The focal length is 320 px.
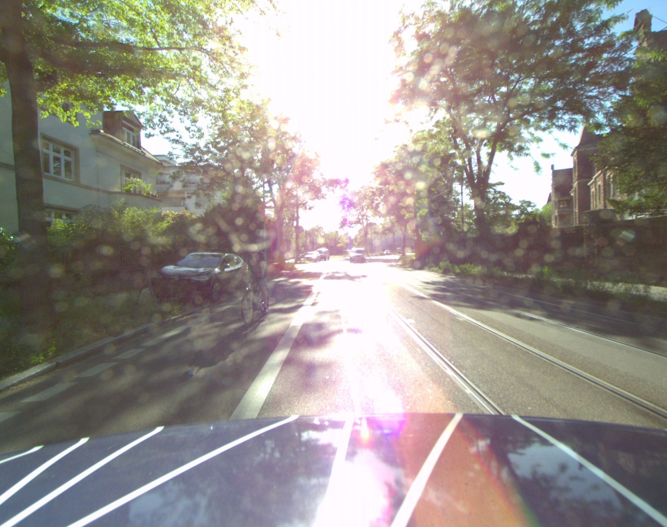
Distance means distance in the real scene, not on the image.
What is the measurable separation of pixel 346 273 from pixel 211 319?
560 inches

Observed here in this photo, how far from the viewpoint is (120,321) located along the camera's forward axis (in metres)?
7.27

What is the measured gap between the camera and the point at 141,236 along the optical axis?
1534 cm

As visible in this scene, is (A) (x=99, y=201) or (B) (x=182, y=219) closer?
(A) (x=99, y=201)

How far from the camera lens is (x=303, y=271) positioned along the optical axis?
87.4 ft

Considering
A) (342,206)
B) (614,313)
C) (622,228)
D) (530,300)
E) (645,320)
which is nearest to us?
(645,320)

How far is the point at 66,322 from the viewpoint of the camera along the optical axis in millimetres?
6074

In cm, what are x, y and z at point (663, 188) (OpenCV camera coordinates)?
(1716, -388, 1545)

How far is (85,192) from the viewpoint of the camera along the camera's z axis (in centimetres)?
1757

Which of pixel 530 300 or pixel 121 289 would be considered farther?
pixel 121 289

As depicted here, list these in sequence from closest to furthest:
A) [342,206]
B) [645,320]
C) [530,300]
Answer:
1. [645,320]
2. [530,300]
3. [342,206]

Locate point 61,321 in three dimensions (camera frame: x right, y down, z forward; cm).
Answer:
(-506, 107, 631)

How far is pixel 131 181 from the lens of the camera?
21.6m

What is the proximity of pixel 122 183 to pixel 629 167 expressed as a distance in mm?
27567

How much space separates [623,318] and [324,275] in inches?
609

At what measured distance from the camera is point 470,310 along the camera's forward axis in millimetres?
8504

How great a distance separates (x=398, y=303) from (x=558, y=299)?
16.0 ft

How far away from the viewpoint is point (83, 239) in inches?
434

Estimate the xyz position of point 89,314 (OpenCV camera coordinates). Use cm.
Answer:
(-496, 102, 687)

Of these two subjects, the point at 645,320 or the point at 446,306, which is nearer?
the point at 645,320

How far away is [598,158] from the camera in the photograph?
1466 cm

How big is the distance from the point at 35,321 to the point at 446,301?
31.4 feet

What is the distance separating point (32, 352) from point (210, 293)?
16.7ft
